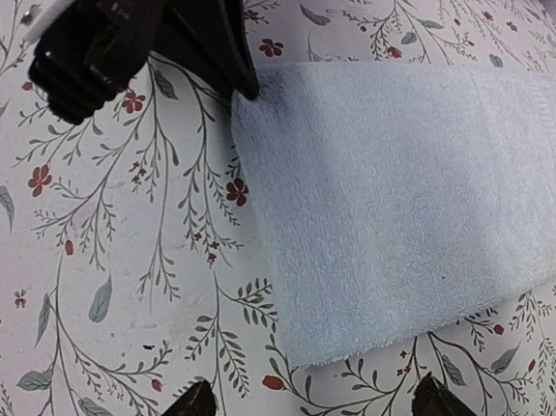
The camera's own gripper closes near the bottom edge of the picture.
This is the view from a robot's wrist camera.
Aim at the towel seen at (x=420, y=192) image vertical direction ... up
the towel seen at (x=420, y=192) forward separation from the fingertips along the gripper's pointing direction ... 11.6 cm
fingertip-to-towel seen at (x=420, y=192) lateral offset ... right: 6.3 cm
